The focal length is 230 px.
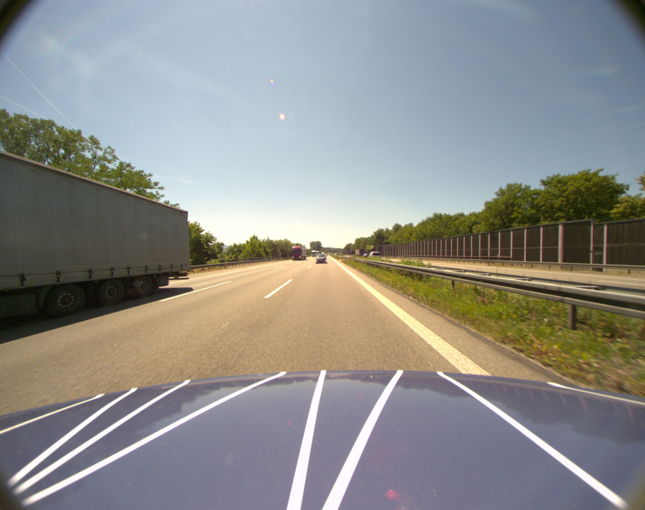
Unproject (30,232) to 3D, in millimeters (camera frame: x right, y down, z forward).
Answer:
(-7196, -603, 5566)

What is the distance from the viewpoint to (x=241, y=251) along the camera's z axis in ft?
191

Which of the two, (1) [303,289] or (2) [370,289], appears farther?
(1) [303,289]

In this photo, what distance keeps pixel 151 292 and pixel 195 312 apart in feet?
13.2

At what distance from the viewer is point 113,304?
765 cm

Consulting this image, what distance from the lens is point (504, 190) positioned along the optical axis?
33402 mm

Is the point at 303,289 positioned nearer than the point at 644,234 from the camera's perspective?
Yes

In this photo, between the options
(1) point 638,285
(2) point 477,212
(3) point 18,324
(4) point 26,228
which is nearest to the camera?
(4) point 26,228

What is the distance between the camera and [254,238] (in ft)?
217

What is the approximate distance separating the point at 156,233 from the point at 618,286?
21101 millimetres

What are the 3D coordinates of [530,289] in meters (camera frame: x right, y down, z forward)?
(4.76, 0.73, 5.22)

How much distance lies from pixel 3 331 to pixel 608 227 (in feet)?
118

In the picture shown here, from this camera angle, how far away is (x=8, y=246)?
5159 millimetres

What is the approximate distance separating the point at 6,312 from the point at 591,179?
42408 mm

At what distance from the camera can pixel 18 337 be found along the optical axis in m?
5.10

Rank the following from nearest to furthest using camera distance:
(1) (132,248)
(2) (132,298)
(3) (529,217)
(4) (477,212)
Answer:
(1) (132,248)
(2) (132,298)
(3) (529,217)
(4) (477,212)

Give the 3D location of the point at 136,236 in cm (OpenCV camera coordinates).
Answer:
(-718, -79, 870)

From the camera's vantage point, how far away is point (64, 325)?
5909mm

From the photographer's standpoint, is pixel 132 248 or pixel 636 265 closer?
pixel 132 248

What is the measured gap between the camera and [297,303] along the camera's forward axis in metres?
7.67

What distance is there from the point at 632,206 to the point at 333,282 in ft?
97.1

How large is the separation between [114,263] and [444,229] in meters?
63.9

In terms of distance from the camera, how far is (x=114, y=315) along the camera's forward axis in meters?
6.77
